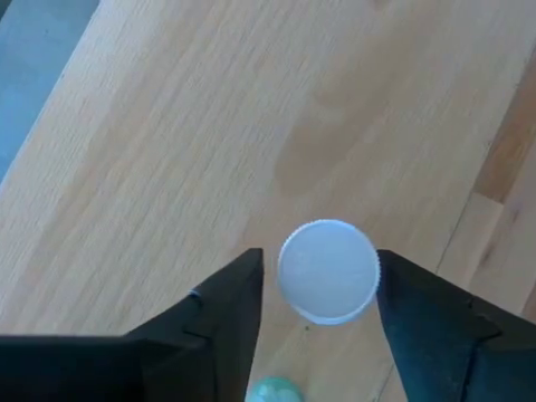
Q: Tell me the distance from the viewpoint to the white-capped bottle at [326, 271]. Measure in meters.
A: 0.09m
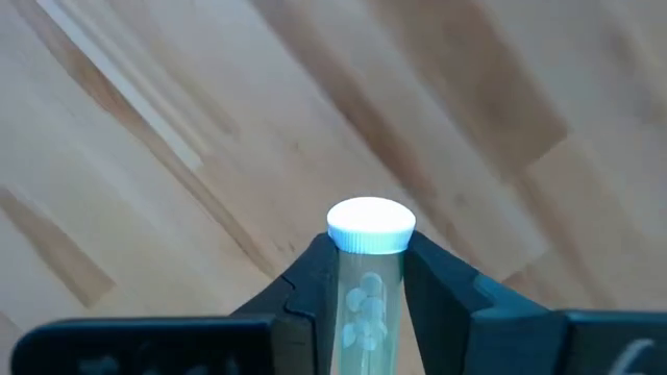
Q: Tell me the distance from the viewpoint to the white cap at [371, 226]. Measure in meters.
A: 0.10m
